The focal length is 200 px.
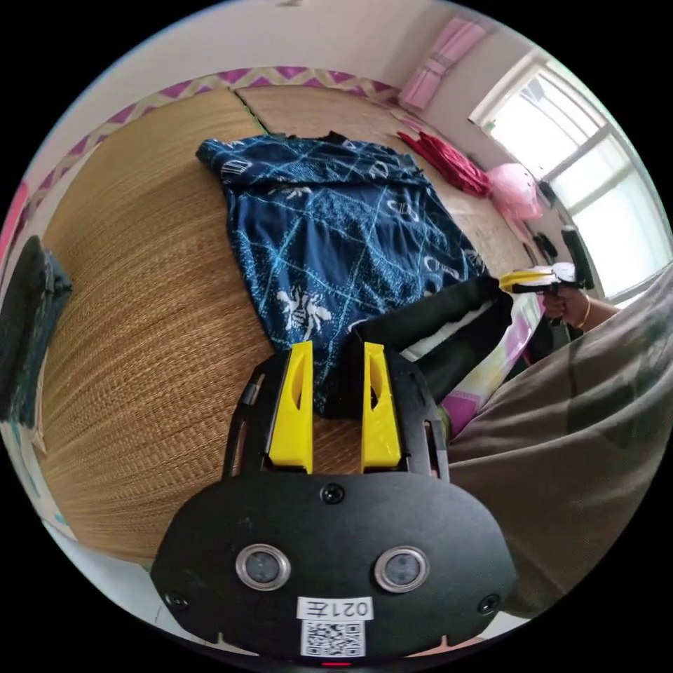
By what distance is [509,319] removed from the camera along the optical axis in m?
0.32

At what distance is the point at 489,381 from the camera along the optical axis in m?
0.32

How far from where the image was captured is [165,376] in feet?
0.58

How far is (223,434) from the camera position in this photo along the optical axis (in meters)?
0.18

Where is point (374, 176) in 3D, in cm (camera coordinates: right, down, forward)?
(7.8, -36.0, 33.8)

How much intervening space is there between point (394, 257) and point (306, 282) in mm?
167

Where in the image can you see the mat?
(140,336)

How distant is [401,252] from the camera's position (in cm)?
32.0

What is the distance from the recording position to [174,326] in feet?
0.63

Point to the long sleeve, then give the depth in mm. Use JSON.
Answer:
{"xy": [336, 231], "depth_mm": 278}

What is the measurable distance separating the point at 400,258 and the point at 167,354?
37.7 cm

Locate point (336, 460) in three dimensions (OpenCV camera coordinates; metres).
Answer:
(-0.003, 0.141, 0.208)

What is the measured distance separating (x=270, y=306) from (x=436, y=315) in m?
0.23

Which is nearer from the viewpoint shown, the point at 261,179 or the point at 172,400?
the point at 172,400

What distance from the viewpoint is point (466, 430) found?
257 mm

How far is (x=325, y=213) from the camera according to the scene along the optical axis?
0.908 feet

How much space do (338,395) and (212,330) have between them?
0.544ft

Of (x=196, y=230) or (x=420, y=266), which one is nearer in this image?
(x=196, y=230)

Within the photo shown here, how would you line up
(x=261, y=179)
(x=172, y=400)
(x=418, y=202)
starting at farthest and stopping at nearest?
(x=418, y=202) > (x=261, y=179) > (x=172, y=400)
